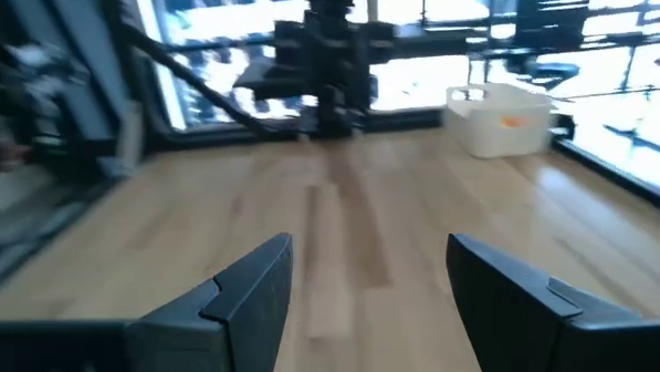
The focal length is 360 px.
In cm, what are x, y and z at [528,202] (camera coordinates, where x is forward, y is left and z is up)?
(44.1, -25.0, -2.0)

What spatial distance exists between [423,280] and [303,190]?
0.243 m

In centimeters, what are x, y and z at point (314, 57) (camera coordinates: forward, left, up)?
(52.3, 2.2, 18.8)

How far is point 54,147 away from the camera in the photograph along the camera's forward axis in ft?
2.383

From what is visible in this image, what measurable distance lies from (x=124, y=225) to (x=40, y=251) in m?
0.091

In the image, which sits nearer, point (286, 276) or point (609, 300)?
point (286, 276)

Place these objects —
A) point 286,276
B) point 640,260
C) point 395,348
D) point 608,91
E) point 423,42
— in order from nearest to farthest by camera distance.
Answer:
1. point 286,276
2. point 395,348
3. point 640,260
4. point 423,42
5. point 608,91

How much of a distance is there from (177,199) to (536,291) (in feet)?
1.755

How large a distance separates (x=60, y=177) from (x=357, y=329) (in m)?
0.634

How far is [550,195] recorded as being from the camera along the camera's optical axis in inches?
17.74

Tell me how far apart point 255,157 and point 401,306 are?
439mm

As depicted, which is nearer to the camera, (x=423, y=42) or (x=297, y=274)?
(x=297, y=274)

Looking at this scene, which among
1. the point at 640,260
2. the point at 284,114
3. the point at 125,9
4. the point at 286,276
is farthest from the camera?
the point at 284,114

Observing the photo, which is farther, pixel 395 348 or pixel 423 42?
pixel 423 42

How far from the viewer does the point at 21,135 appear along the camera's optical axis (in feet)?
2.267

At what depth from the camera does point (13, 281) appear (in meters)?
0.382

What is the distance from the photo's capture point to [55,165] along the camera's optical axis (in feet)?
2.335

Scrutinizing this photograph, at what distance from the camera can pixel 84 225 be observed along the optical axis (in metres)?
0.482

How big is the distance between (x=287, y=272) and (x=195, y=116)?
73.6cm

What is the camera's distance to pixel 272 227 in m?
0.438

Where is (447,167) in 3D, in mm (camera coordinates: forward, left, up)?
(553, -183, 28)

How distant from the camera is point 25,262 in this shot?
1.355 ft

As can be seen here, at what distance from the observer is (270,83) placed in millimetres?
1010
